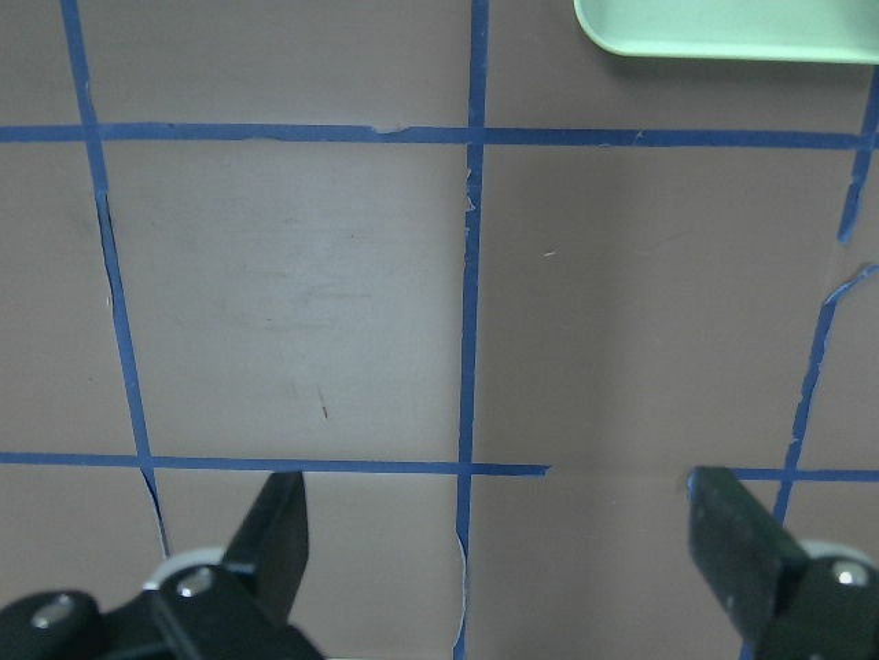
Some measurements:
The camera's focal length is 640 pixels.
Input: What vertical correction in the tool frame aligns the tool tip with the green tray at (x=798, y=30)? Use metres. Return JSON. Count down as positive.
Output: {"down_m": -0.163}
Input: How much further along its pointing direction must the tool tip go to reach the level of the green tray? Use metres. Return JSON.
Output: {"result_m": 0.254}
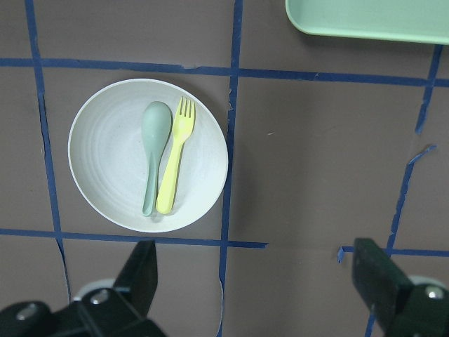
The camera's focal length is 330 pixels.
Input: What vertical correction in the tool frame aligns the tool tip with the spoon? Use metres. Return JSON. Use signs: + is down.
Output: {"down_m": -0.044}
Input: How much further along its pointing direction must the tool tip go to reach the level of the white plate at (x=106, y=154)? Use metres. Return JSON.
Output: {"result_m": 0.268}
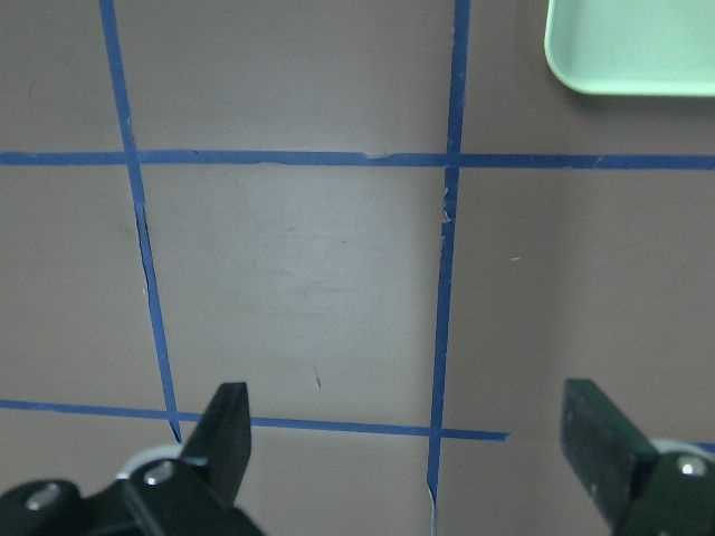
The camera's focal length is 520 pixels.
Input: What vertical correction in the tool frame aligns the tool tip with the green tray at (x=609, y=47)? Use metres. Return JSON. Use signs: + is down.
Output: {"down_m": -0.139}
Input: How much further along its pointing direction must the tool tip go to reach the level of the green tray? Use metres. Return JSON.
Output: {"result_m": 0.209}
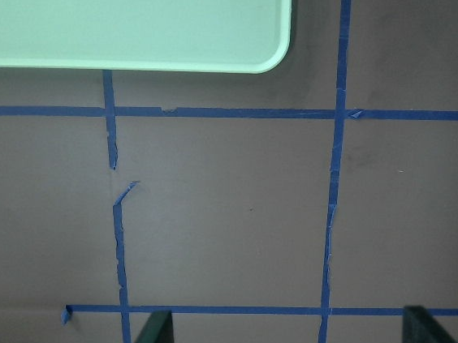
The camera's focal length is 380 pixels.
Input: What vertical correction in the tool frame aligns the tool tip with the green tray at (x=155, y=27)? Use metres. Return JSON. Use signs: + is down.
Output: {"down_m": -0.188}
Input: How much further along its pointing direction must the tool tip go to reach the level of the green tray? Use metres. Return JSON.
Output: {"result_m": 0.236}
